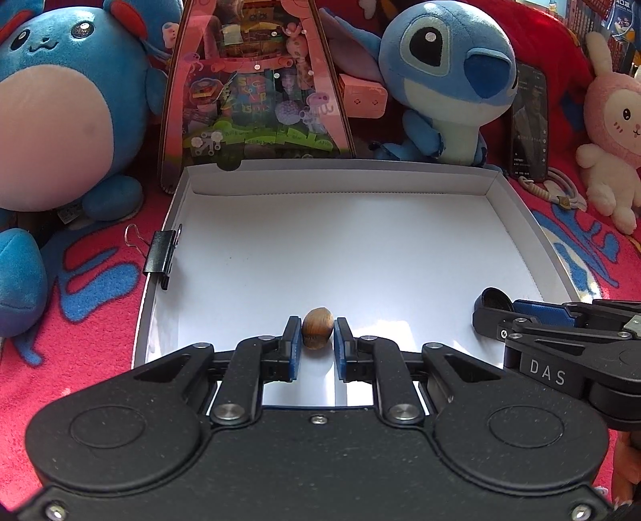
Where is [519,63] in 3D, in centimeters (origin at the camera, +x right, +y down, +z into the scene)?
(26.2, -24.6, 26.4)

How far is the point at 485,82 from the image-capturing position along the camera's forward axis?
185mm

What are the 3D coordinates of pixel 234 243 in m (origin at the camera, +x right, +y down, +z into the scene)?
(-0.061, -0.007, 0.211)

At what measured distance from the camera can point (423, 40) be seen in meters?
0.18

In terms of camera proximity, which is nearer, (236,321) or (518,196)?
(236,321)

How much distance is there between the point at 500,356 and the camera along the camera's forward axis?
0.17 m

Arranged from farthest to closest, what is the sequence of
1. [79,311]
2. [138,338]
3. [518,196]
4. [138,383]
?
[518,196], [79,311], [138,338], [138,383]

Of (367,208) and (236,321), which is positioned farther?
(367,208)

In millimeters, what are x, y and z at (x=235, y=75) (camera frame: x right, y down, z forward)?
(-62, -134, 191)

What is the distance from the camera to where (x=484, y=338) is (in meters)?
0.18

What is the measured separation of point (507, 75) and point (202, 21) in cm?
23.8

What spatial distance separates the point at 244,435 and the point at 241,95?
8.85 inches

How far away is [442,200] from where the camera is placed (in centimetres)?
26.5

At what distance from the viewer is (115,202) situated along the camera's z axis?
0.21 meters

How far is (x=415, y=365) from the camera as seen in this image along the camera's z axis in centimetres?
9.2

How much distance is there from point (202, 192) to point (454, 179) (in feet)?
0.76

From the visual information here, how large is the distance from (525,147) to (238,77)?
1.172ft

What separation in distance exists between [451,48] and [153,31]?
0.23 m

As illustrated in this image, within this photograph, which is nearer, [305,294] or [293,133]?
[305,294]

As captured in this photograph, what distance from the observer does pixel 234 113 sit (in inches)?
8.40

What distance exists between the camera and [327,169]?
24.1cm

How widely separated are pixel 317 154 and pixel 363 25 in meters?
0.16

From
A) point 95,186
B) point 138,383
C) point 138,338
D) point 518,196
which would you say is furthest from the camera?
point 518,196
